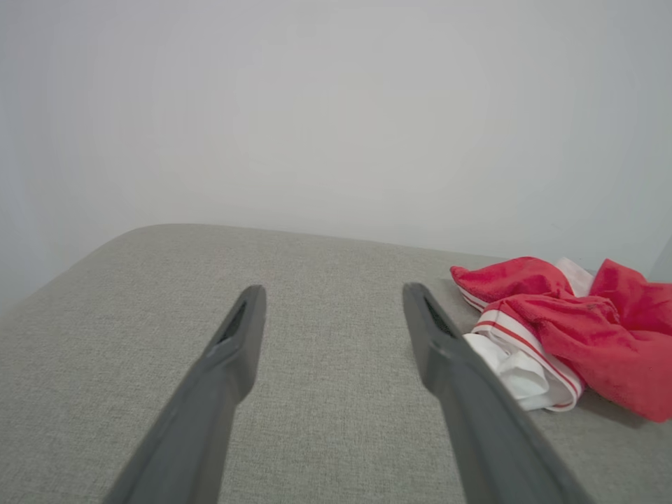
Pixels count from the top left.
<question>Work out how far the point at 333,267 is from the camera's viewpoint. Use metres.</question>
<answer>0.410 metres</answer>
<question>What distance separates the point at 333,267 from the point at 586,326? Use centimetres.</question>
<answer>25.0 centimetres</answer>
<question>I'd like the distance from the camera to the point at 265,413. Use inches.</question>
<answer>9.8 inches</answer>
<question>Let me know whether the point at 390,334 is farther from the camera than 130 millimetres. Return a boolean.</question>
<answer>true</answer>
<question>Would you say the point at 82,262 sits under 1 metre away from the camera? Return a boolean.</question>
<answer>true</answer>
